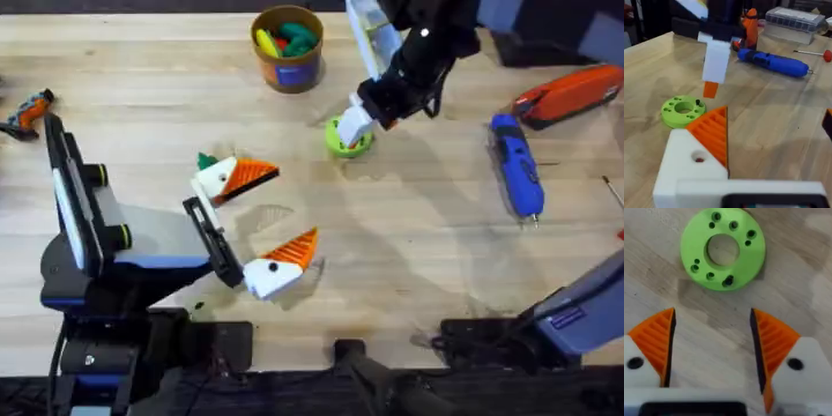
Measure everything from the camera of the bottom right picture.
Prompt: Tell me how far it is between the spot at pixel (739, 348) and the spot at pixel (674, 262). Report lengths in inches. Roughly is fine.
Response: 6 inches

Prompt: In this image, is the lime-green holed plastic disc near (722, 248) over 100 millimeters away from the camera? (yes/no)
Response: yes

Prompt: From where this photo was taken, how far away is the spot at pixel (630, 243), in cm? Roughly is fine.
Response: 24 centimeters

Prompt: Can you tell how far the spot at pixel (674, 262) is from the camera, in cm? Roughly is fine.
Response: 25 centimeters

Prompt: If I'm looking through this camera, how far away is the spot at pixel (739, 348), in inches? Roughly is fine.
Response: 12 inches

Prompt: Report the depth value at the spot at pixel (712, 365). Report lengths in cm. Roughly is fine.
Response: 32 centimeters

